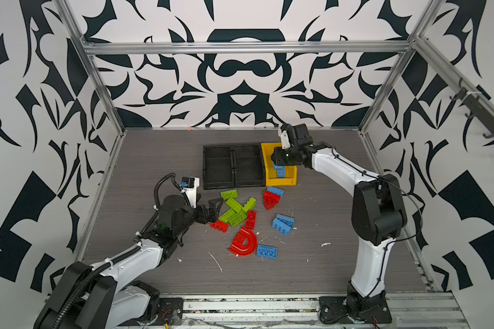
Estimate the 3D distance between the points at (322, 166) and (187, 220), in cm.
40.4
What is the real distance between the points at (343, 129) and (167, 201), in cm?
97.9
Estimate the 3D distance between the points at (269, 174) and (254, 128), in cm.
36.8
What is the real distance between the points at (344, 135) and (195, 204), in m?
0.87
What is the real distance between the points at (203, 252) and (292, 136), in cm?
49.0
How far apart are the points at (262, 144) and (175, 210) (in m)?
0.54
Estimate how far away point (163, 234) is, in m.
0.69
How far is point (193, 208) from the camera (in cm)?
76.8
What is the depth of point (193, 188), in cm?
77.0
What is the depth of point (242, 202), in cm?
98.4
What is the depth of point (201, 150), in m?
1.05
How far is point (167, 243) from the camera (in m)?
0.64
